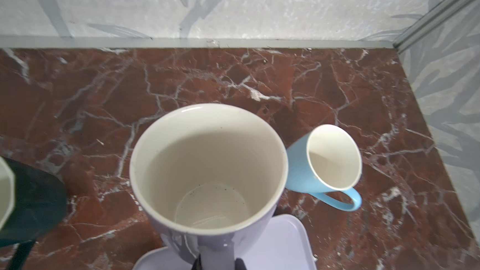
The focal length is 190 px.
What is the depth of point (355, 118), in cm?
40.9
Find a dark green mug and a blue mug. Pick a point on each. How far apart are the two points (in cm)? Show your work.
Dark green mug: pixel (26, 211), depth ≈ 16.6 cm
Blue mug: pixel (324, 155), depth ≈ 29.0 cm
Difference in the image plane ≈ 33.8 cm
Depth difference = 29.0 - 16.6 = 12.4 cm
Distance = √(difference in the image plane² + depth difference²) = √(33.8² + 12.4²) = 36.0 cm
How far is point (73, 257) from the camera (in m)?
0.243
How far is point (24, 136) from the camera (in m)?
0.262
